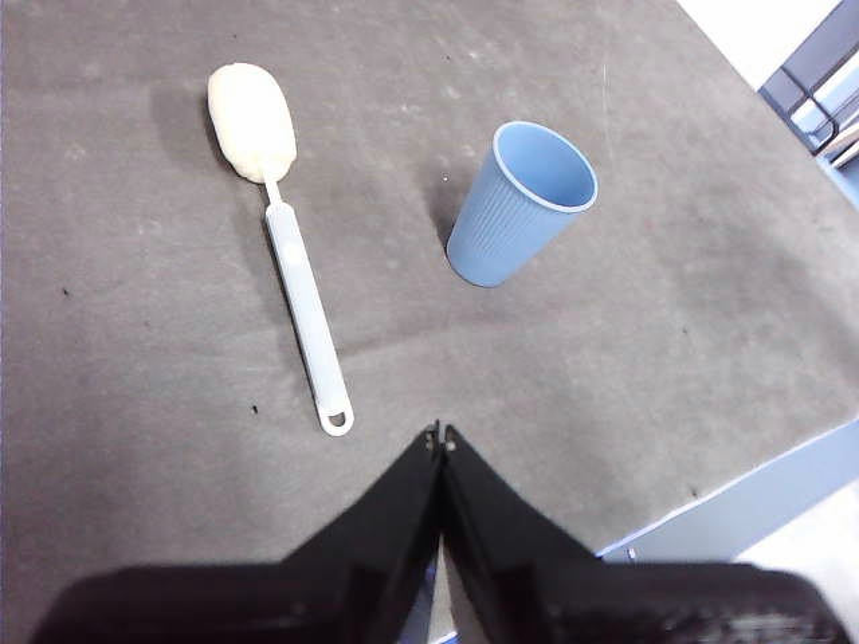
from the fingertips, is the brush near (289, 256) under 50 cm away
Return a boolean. True
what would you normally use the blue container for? it's normally used for holding a drink.
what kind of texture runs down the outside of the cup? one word ridged
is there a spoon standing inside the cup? no, the cup looks empty
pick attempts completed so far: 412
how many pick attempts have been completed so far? 412 pick attempts
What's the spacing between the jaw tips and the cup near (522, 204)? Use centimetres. 28.8
